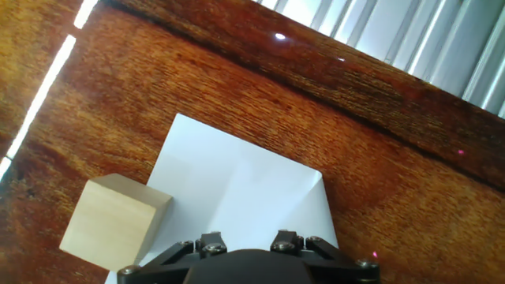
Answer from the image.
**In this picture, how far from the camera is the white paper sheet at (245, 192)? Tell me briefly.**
About 34.5 centimeters from the camera.

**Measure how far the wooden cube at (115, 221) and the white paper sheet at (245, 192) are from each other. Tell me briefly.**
Estimated: 11.9 centimeters.

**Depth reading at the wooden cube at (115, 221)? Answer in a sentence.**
The wooden cube at (115, 221) sits about 28.3 centimeters away.

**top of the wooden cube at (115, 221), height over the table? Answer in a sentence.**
It reaches 6.1 centimeters.

